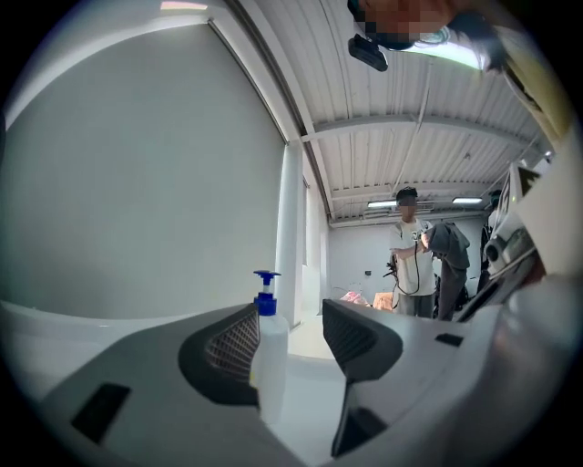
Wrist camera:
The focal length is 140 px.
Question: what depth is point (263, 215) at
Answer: Approximately 101.3 centimetres.

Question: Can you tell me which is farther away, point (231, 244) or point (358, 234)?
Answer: It's point (358, 234).

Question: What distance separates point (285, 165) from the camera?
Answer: 142.0 centimetres or so.

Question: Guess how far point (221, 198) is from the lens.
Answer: I'd say 63.4 centimetres.

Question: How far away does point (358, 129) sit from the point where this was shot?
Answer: Approximately 133.9 centimetres.

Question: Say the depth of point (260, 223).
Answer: The camera is 96.3 centimetres from point (260, 223).

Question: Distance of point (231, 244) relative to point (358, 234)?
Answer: 365.3 centimetres

